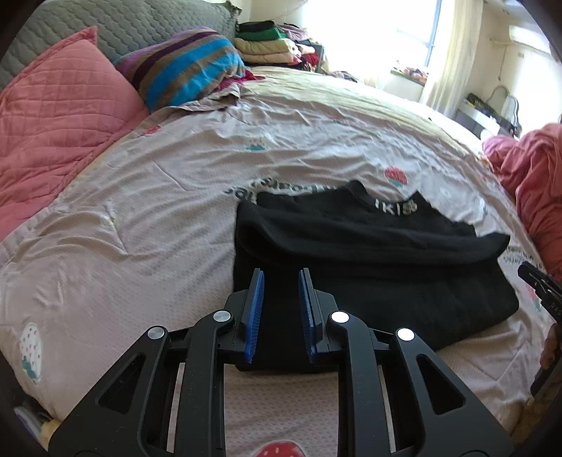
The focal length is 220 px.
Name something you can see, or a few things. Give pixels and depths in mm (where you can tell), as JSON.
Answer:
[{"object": "bed", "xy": [175, 183], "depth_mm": 299}, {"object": "black garment", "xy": [369, 266]}, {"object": "striped pillow", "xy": [183, 66], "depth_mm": 487}, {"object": "pink pillow", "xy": [52, 112]}]

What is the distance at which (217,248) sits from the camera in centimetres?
23.3

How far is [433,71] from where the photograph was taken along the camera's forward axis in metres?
1.708

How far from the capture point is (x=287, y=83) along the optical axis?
91.5 cm

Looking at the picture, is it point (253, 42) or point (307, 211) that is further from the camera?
point (253, 42)

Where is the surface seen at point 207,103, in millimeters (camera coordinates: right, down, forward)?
(-208, -341, 522)

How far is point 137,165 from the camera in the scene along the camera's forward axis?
1.039 ft

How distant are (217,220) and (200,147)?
0.192 m

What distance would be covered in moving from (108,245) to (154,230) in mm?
68

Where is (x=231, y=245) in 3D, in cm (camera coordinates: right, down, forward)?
(-5.5, 2.4, 23.8)

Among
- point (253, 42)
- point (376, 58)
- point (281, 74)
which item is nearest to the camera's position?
point (281, 74)

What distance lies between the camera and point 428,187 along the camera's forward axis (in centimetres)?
39.4

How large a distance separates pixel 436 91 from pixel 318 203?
296.0 cm

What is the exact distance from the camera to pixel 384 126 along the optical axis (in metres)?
0.588

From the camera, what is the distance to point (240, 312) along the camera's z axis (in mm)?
79

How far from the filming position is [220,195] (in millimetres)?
281

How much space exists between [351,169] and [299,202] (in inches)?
6.18

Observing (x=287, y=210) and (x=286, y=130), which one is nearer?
(x=287, y=210)
